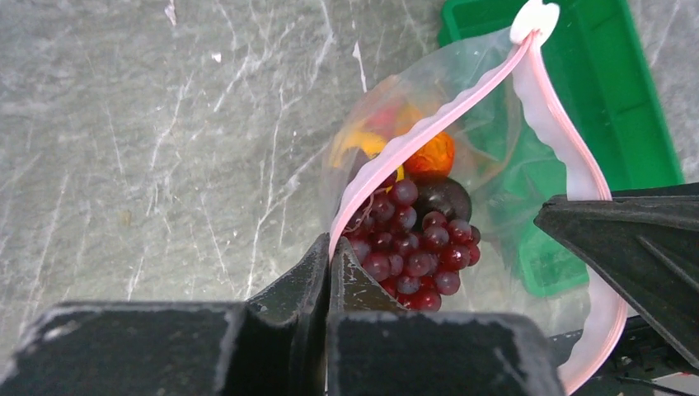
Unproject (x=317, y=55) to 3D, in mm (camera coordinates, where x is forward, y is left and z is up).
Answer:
(461, 40, 188)

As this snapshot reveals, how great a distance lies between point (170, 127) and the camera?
0.43 meters

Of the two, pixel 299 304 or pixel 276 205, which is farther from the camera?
pixel 276 205

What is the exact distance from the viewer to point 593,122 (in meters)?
0.50

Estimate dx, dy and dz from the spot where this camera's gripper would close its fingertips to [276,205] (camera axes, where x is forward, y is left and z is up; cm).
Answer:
(29.4, 8.3, 1.1)

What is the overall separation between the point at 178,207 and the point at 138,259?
0.08 meters

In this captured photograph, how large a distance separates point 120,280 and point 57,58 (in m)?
0.28

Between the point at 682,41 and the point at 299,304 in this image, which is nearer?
the point at 299,304

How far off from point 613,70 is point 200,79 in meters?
0.55

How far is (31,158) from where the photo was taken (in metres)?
0.41

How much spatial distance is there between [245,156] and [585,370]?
1.283ft

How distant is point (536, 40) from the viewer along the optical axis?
0.13 metres

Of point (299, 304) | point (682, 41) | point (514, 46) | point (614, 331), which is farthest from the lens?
point (682, 41)

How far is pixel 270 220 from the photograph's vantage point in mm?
441

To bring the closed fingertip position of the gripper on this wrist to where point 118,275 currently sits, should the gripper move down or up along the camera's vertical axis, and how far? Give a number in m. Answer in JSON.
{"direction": "down", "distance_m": 0.072}

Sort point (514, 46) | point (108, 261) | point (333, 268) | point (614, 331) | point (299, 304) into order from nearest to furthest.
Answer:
1. point (299, 304)
2. point (333, 268)
3. point (514, 46)
4. point (614, 331)
5. point (108, 261)

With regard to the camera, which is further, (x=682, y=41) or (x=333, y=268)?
(x=682, y=41)

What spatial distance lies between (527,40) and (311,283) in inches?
4.54

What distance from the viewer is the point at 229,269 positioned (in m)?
0.43

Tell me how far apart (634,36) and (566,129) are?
18.10 inches

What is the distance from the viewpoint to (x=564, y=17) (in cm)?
50.7

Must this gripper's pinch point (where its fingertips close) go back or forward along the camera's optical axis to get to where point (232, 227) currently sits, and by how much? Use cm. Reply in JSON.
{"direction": "forward", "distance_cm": 28.5}

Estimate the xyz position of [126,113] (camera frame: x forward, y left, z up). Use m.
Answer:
(0.428, 0.269, 0.105)

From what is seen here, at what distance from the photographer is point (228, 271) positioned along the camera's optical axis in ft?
1.41

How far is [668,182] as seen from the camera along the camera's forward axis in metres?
0.46

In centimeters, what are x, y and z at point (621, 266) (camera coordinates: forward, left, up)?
(14.2, -11.0, -2.7)

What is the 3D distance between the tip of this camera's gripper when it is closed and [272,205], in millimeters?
306
